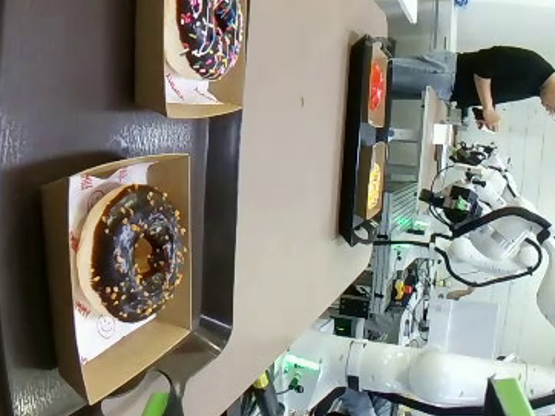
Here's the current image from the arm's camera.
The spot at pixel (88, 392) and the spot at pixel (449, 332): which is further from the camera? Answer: The spot at pixel (449, 332)
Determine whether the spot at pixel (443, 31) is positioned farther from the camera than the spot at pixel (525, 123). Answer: No
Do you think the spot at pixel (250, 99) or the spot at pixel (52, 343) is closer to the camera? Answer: The spot at pixel (52, 343)
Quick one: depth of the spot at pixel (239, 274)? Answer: 23.9 in
